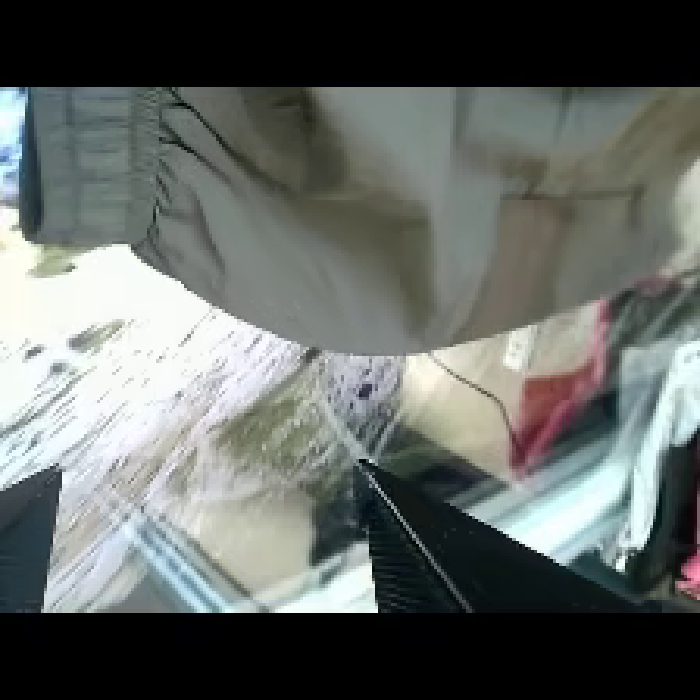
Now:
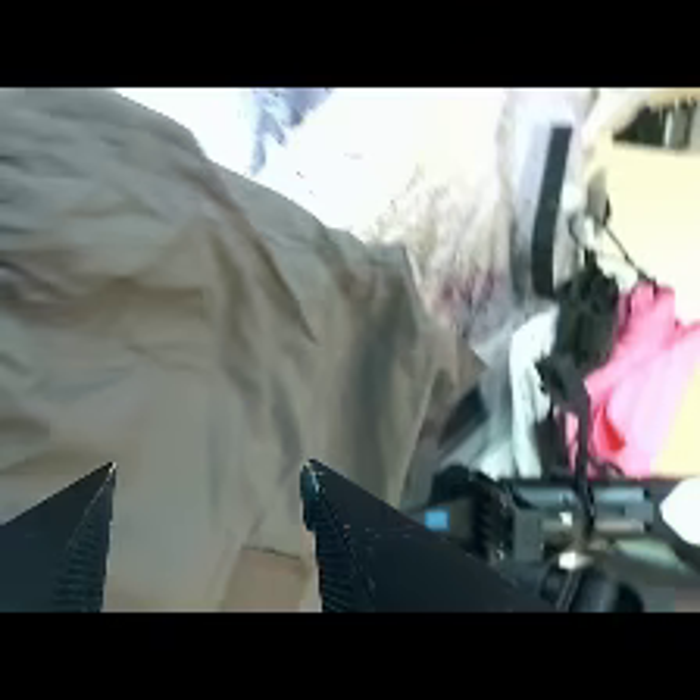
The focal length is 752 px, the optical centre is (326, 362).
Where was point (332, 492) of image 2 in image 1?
on the gripper
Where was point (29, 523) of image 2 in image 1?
on the gripper
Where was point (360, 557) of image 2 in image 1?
on the gripper
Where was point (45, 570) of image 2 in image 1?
on the gripper
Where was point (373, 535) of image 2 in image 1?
on the gripper
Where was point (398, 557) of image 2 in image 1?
on the gripper
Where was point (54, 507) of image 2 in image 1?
on the gripper
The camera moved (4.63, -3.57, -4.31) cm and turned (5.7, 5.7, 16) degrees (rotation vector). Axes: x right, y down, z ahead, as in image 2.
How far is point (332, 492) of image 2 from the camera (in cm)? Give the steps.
Same point in image 1: it moves with the camera, so can't triangulate
Estimated depth ≈ 14.5 cm
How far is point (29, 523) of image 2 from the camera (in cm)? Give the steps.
Same point in image 1: it moves with the camera, so can't triangulate
Estimated depth ≈ 12.5 cm
